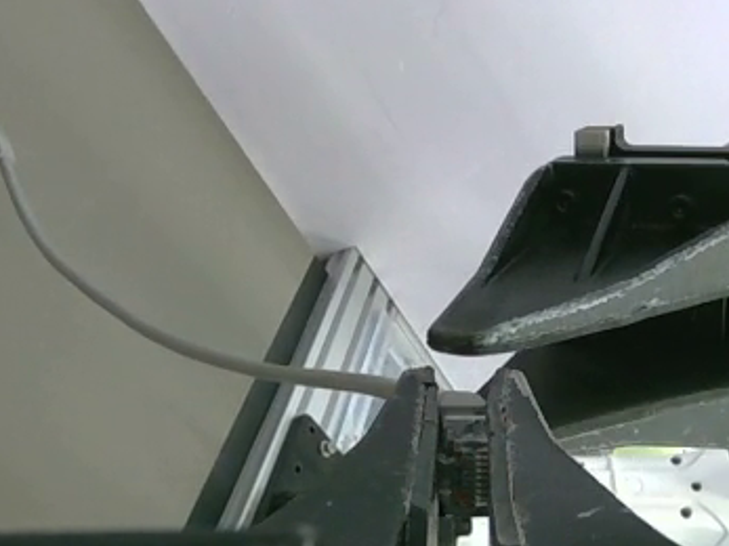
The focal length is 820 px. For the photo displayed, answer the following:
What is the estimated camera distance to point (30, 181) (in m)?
0.51

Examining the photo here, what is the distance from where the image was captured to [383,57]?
27.33 inches

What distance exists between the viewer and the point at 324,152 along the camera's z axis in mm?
765

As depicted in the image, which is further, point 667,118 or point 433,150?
point 433,150

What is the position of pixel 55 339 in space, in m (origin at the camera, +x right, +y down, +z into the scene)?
(-0.177, 0.038, 0.495)

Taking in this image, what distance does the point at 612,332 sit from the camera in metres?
0.20

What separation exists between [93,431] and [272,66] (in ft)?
1.18

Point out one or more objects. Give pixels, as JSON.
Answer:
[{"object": "grey plug", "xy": [465, 446]}]

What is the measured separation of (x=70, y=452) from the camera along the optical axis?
48.0 centimetres

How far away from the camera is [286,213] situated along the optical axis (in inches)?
29.94

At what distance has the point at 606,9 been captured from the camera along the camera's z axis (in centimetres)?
62.6

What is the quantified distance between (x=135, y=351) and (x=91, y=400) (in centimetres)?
5.0

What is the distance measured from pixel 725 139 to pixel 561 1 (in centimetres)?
18.5

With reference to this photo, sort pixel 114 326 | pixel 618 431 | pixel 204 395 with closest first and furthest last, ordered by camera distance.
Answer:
pixel 618 431 → pixel 114 326 → pixel 204 395

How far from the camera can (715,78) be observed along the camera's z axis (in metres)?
0.64

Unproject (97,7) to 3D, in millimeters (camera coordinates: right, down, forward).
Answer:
(-189, -191, 613)

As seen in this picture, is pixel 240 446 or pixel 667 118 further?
pixel 667 118

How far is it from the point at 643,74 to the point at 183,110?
0.37 metres
